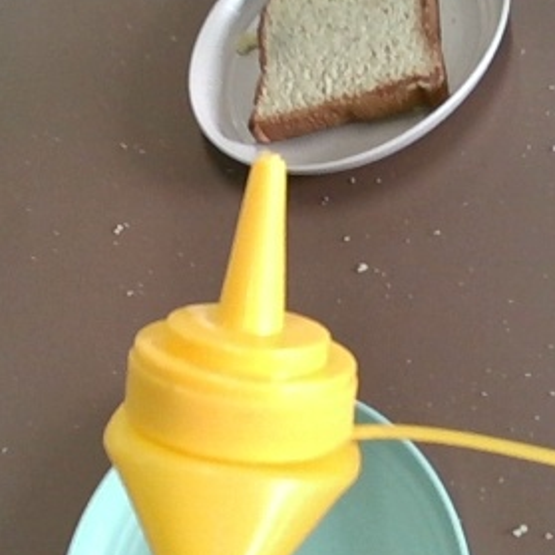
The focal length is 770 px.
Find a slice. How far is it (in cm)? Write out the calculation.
Position in the image: (347, 32)
Edge pixels: (260, 43), (437, 5)
Size in pixels = √((437 - 260)² + (43 - 5)²) = 181 px
Actual size ≈ 10.9 cm
Depth = focal length × actual size / size in pixels = 770 × 10.9 / 181 = 46.4 cm
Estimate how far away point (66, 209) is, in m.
0.518
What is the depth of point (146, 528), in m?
0.122
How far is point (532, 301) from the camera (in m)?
0.357
